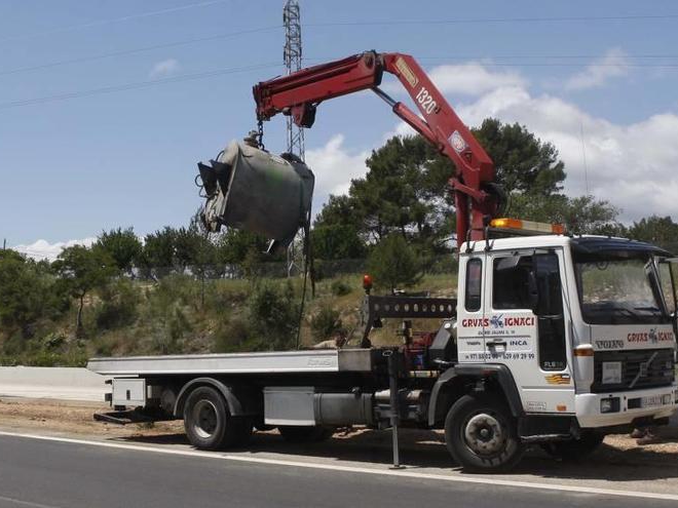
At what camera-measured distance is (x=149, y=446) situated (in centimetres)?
1415

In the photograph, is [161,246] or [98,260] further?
[161,246]

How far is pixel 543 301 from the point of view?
9.99 m

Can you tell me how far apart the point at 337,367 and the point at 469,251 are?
7.54 feet

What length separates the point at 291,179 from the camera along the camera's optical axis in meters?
13.2

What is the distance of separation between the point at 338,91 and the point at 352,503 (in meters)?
7.04

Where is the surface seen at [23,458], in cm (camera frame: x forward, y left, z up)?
(1282, 452, -293)

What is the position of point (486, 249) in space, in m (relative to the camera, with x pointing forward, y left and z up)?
(10.67, -1.74, 0.05)

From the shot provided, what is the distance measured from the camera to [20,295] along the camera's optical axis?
43.9 meters

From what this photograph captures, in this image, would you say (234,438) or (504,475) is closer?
(504,475)

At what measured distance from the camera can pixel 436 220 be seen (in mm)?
54233

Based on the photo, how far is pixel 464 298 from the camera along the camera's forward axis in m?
10.8

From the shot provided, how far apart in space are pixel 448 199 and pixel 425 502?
44.6 metres

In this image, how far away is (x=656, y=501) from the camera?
8757 mm

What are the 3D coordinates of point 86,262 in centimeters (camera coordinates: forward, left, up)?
(4243, 1194, -39)

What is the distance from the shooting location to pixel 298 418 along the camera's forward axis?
40.8 feet

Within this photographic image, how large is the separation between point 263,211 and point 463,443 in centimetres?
447

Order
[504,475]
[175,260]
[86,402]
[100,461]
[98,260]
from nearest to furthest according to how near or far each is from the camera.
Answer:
[504,475] < [100,461] < [86,402] < [98,260] < [175,260]

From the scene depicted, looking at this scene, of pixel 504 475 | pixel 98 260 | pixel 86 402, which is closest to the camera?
pixel 504 475

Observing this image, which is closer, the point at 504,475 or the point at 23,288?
the point at 504,475

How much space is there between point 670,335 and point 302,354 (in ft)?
15.2

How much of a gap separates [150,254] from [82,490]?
2187 inches

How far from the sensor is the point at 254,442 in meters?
14.5
